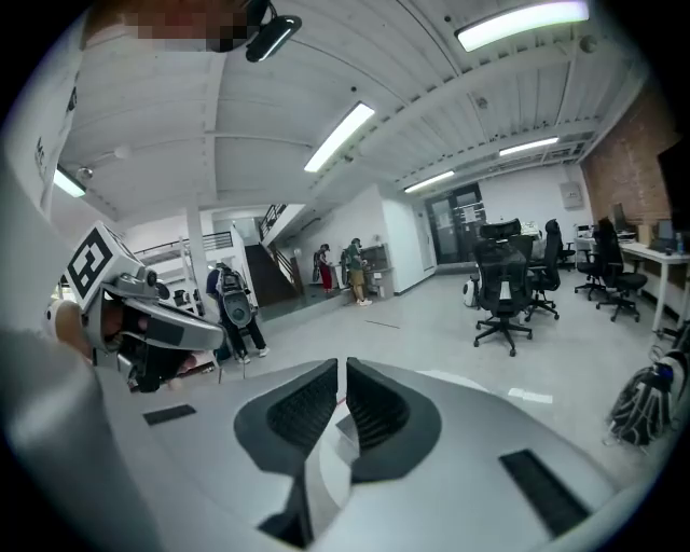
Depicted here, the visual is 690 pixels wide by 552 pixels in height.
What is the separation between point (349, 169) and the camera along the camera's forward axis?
267.9 centimetres

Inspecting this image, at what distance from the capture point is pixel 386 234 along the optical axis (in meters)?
3.448

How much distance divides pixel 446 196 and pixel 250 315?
18.218ft

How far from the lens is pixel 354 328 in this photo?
2.476 m

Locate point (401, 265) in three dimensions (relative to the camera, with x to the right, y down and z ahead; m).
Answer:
(1.332, -0.317, 3.666)

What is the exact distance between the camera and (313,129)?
1.528 m

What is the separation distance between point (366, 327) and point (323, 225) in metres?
3.487

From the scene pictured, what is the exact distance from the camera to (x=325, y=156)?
5.442ft

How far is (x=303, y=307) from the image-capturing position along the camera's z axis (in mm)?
3318

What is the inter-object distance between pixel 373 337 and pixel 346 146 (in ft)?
9.046

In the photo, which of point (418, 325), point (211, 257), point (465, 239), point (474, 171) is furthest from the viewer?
point (211, 257)

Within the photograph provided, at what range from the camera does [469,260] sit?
4.004m

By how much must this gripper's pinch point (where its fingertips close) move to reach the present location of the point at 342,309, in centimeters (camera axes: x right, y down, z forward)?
(-3.9, 61.5, 339.7)

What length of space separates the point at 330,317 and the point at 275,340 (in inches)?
43.94

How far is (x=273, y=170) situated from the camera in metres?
2.149

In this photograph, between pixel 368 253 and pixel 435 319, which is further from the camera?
pixel 368 253

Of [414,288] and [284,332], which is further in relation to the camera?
[414,288]

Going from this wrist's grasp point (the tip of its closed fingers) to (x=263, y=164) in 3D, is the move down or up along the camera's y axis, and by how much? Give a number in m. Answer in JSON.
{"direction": "up", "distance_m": 1.714}

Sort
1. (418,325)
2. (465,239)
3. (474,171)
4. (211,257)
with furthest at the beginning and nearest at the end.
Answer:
(211,257) > (465,239) > (474,171) > (418,325)

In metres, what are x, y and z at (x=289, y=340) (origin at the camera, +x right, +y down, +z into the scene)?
(-0.888, 0.984, 2.474)

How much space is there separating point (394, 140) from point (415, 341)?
2919 millimetres

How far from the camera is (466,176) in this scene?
3182 mm

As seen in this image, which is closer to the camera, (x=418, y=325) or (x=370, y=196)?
(x=418, y=325)

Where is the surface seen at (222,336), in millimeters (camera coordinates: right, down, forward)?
(-123, 58, 138)

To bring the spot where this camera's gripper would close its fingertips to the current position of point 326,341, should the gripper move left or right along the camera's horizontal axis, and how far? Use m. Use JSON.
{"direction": "left", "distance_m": 0.255}

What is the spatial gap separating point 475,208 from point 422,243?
1.831 m

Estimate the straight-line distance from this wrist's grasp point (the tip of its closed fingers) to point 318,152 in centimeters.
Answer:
210.8
